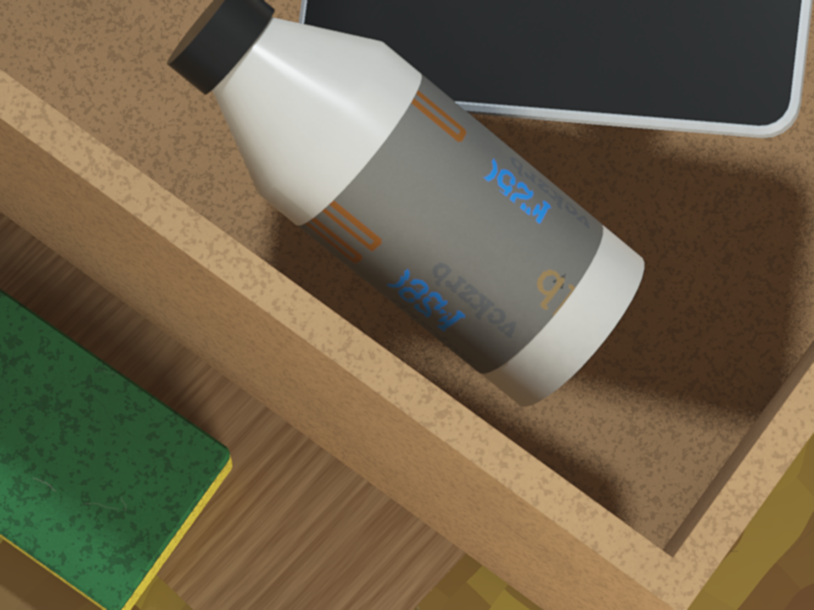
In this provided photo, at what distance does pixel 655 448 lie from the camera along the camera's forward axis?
927 mm

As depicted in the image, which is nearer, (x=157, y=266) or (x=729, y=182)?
(x=157, y=266)

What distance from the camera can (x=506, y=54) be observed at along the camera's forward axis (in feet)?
2.66

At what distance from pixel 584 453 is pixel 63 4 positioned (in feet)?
0.73

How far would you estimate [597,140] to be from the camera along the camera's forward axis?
0.95m

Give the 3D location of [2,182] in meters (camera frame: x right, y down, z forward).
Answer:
(-0.122, -0.037, 0.878)

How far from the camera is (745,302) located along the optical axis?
93.7 centimetres

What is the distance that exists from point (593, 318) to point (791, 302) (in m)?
0.17

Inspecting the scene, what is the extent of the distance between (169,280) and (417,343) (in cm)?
12.8

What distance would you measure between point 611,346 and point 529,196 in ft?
0.52

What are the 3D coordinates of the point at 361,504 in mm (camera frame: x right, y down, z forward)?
(-14, 63, 925)

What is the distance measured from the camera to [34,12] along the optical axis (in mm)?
951

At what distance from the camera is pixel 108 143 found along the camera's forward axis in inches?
37.12

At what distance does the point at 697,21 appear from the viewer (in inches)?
31.41

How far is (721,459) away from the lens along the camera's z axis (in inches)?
36.50

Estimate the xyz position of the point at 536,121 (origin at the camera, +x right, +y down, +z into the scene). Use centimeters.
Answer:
(4.2, -5.9, 94.8)

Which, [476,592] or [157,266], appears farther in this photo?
[476,592]

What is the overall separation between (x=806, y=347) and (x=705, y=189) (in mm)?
61

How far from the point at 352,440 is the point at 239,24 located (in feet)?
0.50

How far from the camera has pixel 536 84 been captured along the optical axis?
2.645 feet
